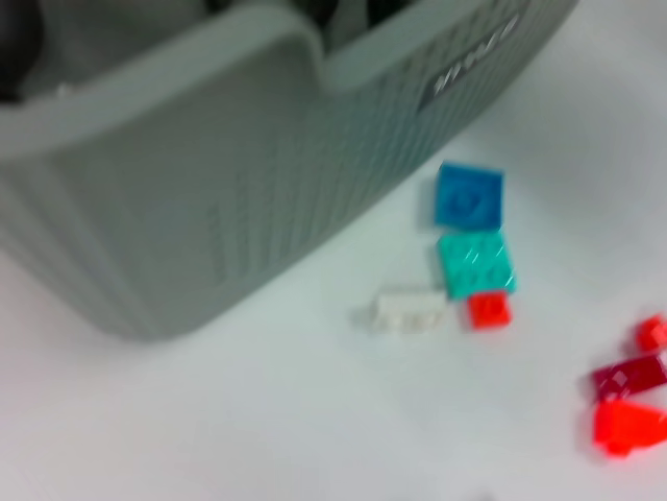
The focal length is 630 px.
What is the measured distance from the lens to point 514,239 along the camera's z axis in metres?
0.320

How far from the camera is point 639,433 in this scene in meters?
0.279

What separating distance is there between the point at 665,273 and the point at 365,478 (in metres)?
0.183

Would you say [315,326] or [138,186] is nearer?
[138,186]

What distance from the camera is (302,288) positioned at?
29.8 centimetres

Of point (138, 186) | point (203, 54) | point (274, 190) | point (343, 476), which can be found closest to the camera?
point (203, 54)

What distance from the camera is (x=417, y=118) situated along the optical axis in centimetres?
24.0

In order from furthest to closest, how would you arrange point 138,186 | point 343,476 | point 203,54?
point 343,476 > point 138,186 > point 203,54

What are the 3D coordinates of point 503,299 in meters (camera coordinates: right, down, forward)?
(0.083, 0.021, 0.298)

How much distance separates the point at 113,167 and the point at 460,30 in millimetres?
118

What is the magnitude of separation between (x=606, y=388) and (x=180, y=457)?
0.625 feet

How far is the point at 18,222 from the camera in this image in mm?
141

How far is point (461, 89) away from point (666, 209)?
0.156 m

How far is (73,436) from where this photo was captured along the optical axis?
263 mm

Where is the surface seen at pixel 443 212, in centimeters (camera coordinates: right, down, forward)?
(5.7, -2.1, 31.3)

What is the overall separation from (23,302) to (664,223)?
0.314m

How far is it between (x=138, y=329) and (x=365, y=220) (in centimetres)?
12.3

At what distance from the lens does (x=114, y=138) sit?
4.65 inches

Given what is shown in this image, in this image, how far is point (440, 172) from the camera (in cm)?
32.0

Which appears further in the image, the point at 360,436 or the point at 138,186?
the point at 360,436

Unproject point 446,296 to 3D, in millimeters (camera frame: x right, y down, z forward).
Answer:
(57, 20, 304)

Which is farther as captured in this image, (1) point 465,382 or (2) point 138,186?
(1) point 465,382

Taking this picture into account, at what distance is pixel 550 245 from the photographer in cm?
32.1
